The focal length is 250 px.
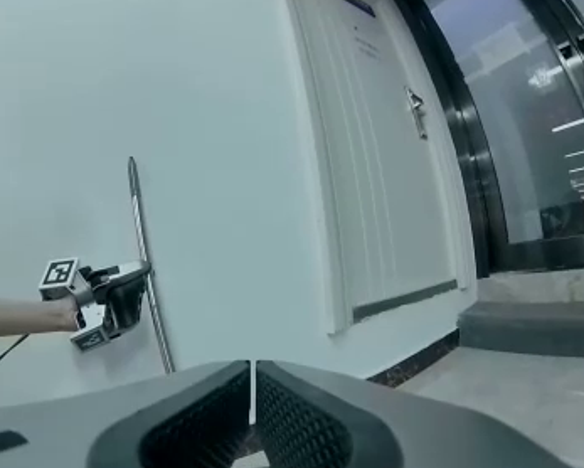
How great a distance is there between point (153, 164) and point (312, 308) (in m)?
0.582

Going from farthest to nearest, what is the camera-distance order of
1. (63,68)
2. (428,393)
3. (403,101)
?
(403,101), (428,393), (63,68)

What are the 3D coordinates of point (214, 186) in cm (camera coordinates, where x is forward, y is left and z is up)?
(62.0, 19.6, 12.3)

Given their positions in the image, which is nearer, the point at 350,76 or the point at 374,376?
the point at 374,376

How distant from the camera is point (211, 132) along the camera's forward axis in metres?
0.634

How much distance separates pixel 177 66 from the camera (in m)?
0.603

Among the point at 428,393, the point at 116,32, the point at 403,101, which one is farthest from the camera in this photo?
the point at 403,101

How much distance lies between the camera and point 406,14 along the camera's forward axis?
1.626 metres

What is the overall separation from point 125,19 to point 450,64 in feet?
6.500

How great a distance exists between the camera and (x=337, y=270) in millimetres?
766

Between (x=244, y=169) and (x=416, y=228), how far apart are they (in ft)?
2.764

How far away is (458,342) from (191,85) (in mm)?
1624

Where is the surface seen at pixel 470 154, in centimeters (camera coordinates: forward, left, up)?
(146.5, -116.0, 50.3)

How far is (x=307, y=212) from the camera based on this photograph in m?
0.765

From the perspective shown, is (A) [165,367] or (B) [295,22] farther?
(B) [295,22]

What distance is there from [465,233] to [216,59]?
1.528 metres

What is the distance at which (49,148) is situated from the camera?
409mm

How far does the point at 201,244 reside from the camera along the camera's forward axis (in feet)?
1.913

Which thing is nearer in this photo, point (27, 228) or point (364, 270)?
point (27, 228)

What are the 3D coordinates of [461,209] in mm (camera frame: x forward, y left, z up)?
(1397, -1011, 139)

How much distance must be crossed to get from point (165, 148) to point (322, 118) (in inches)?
21.17

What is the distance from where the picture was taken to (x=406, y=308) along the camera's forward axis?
0.993 m

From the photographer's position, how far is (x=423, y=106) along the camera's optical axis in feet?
4.507
